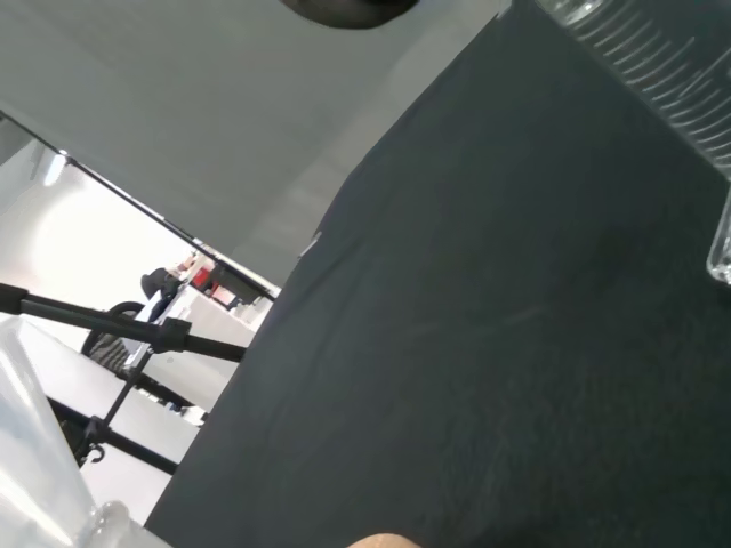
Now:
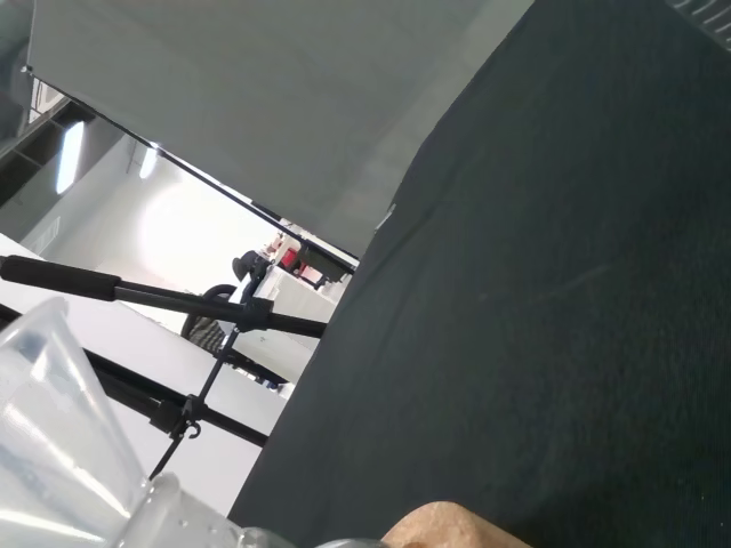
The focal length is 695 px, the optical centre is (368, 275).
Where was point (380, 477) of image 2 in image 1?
[307, 508]
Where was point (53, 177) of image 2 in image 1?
out of view
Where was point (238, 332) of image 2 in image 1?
[151, 353]
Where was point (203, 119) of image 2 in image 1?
[121, 130]
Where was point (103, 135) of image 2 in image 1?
[9, 138]
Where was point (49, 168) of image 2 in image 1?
out of view
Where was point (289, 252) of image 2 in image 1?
[202, 272]
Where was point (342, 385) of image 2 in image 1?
[263, 412]
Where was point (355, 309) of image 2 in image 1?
[278, 335]
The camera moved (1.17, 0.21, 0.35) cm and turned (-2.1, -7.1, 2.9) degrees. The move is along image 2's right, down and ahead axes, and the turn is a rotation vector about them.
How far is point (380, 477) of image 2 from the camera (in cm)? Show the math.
In image 1: (307, 508)
Lens distortion: small
Corrected for the turn = (307, 508) rotated by (2.1, 7.1, -2.9) degrees = (405, 480)
Shift in x = 405 - 380 = 25 px
Pixels from centre = 405 - 368 = 37 px
Depth = (focal length · move right - pixels from centre · move ahead) / shift = (695 · 1.17 - 37 · 0.35) / 25 = (813.15 - 12.95) / 25 = 800.2 / 25 = 32.0 cm
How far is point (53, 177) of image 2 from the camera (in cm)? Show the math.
In image 1: out of view, so can't triangulate
Estimated depth ≈ 526.6 cm
